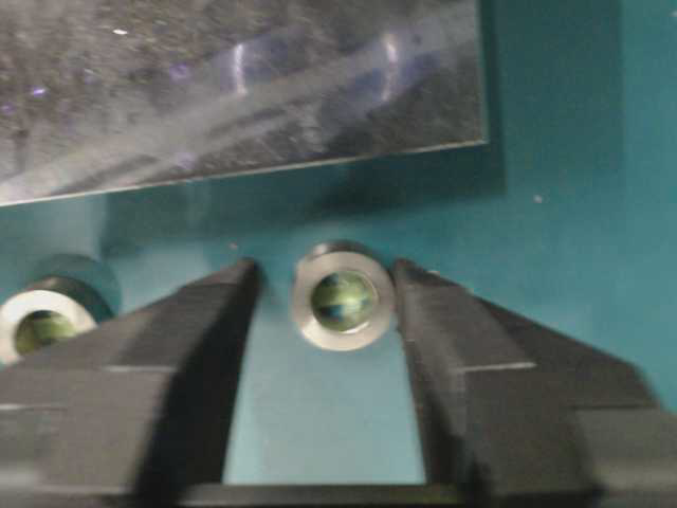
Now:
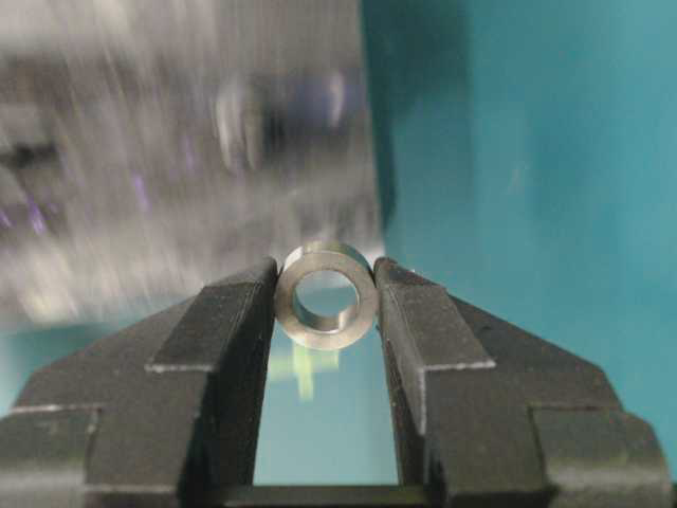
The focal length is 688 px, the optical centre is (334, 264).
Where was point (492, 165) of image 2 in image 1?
out of view
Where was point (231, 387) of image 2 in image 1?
on the gripper
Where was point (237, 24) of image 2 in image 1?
out of view
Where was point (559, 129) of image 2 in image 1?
out of view
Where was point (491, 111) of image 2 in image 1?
out of view
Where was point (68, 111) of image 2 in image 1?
out of view
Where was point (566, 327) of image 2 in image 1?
out of view
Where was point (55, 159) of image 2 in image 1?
out of view
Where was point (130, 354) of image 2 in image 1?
on the gripper
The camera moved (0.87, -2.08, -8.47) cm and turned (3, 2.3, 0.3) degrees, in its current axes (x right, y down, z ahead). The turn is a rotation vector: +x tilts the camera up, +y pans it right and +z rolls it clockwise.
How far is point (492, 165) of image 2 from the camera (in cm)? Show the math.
Same point in image 1: out of view, so can't triangulate
Depth ≈ 24.2 cm
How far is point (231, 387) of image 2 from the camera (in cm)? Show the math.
Same point in image 1: it moves with the camera, so can't triangulate
Depth ≈ 11.0 cm
